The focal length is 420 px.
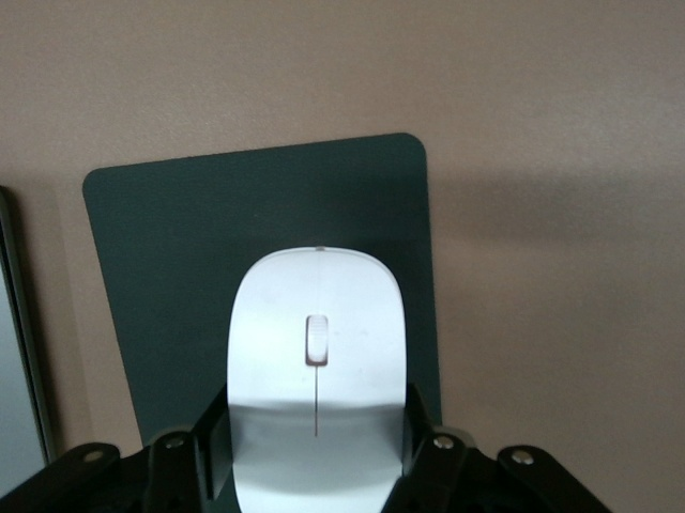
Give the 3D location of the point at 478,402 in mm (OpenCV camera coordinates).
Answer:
(68, 72, 211)

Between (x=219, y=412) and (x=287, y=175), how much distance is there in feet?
0.346

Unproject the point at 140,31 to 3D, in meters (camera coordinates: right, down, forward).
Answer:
(-0.090, -0.101, 0.180)

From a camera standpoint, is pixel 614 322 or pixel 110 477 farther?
pixel 614 322

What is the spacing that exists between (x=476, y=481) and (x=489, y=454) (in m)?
0.126

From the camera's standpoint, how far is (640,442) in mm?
212

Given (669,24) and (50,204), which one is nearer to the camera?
(669,24)

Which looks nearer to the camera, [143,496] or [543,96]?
[143,496]

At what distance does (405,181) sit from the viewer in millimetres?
188

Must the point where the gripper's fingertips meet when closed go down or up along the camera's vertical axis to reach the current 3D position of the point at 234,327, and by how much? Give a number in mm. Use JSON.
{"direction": "up", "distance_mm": 40}

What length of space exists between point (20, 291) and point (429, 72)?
0.725ft

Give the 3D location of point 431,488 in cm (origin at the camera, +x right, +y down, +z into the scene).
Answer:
(1.8, 4.9, 8.8)

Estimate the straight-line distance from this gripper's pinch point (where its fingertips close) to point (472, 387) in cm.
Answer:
8.7

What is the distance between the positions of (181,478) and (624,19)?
0.752 ft

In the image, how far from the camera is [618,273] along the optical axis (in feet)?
0.639

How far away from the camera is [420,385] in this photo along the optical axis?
20.9 centimetres

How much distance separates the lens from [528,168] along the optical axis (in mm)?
186

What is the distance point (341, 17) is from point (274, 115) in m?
0.050

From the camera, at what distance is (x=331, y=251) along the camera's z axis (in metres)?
0.138

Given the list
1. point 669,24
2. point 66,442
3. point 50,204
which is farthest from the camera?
point 66,442

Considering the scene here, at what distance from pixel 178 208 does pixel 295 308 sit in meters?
0.096

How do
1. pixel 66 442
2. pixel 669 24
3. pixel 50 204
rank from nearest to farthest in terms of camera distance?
pixel 669 24, pixel 50 204, pixel 66 442

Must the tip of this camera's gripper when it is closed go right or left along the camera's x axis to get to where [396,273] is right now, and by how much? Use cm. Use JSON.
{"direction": "right", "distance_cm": 3.4}

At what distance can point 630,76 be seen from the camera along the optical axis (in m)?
0.177

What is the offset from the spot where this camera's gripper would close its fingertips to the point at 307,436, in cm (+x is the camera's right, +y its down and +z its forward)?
(-0.2, -0.4, -2.6)

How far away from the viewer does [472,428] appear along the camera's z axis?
0.214 m

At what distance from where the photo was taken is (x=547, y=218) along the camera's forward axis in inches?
7.51
